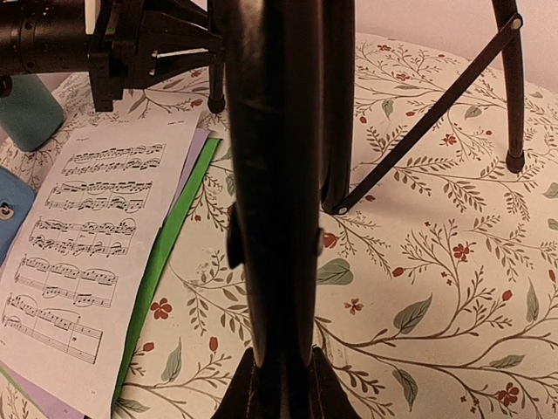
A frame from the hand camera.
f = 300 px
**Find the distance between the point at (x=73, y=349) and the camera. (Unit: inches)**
Its depth is about 7 in.

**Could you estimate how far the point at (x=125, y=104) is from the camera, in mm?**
The camera is 357 mm from the point at (x=125, y=104).

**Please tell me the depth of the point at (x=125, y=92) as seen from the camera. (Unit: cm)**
38 cm.

